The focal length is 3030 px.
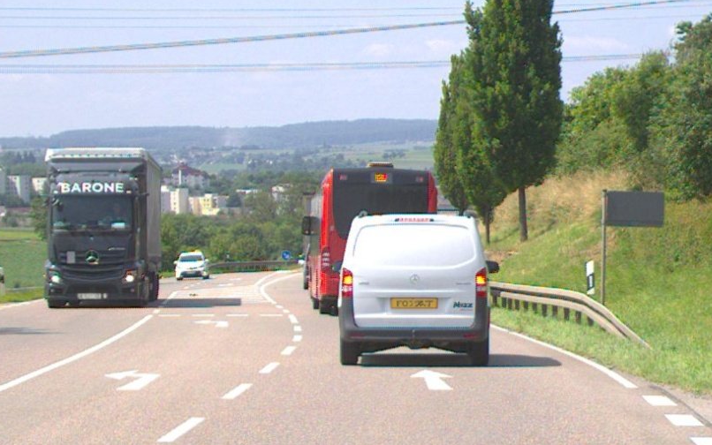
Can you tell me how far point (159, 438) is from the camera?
24103 millimetres

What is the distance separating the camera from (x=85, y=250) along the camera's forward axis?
76.9 m

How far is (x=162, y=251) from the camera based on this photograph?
252 feet

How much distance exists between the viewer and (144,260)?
76.9 meters

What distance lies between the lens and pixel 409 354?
3724cm

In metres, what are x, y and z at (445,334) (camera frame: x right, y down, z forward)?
(1.08, 1.34, 36.46)

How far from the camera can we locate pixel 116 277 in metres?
76.9

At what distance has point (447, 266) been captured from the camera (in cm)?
3643

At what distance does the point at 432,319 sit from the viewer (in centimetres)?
3642

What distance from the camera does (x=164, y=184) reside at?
7797 centimetres
